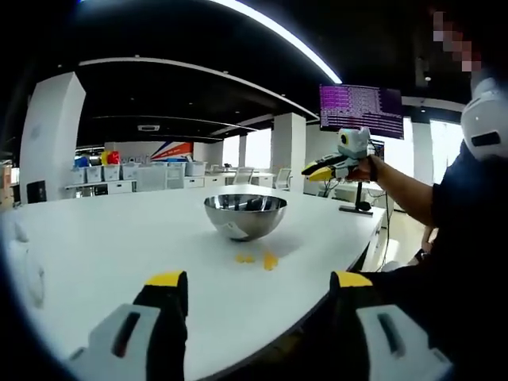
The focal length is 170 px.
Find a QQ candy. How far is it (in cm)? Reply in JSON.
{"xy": [268, 259], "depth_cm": 30.0}
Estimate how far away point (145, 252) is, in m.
0.27
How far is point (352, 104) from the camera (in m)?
0.88
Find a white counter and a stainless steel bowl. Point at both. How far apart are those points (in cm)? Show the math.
White counter: at (119, 237), depth ~ 30.4 cm
Stainless steel bowl: at (244, 214), depth ~ 30.9 cm
Difference across the image ~ 33.7 cm
Depth difference = 30.9 - 30.4 = 0.5 cm
Total distance = sqrt(difference across the image**2 + depth difference**2) = sqrt(33.7**2 + 0.5**2) = 33.7 cm
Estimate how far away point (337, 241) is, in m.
0.38
